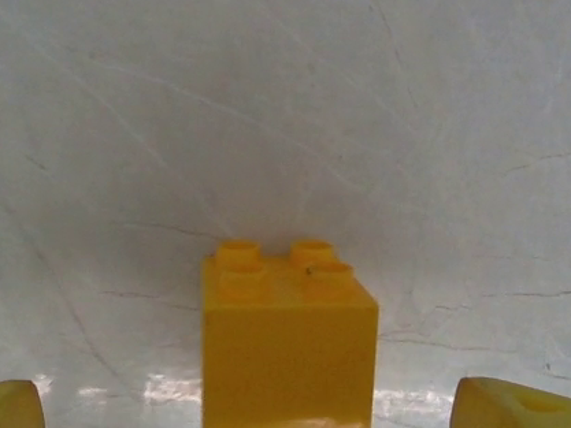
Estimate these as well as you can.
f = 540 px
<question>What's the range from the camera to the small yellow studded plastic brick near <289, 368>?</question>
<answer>95 millimetres</answer>
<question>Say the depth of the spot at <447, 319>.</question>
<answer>135 millimetres</answer>
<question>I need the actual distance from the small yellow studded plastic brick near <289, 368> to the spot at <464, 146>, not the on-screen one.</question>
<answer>67 millimetres</answer>
